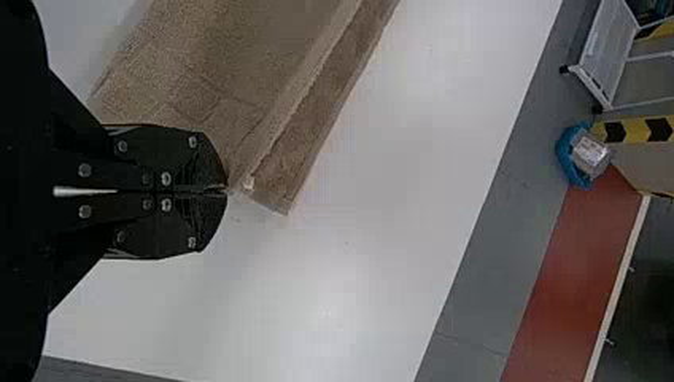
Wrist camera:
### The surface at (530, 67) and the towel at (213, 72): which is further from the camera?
the surface at (530, 67)

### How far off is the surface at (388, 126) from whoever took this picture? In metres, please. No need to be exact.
0.35 metres

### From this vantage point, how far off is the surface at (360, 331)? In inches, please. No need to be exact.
14 inches

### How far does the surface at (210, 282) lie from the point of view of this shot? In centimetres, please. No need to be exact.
28 centimetres

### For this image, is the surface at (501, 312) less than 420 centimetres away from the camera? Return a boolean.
true

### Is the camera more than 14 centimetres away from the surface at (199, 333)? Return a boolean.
true

